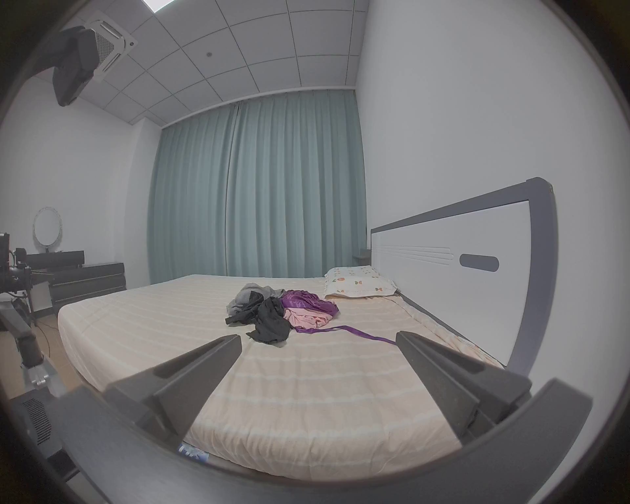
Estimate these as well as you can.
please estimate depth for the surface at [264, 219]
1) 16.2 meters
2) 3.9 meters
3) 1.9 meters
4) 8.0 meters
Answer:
3
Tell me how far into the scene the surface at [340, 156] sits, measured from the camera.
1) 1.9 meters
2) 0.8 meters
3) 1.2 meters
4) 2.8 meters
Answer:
1
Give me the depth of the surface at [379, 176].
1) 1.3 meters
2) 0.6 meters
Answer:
1
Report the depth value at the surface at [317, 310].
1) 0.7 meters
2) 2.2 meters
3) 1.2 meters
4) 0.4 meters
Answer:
1
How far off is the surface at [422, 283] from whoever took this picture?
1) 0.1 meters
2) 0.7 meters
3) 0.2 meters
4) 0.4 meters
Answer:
2
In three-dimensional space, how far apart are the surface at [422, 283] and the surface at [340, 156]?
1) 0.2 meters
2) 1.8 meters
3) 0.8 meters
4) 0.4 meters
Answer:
2
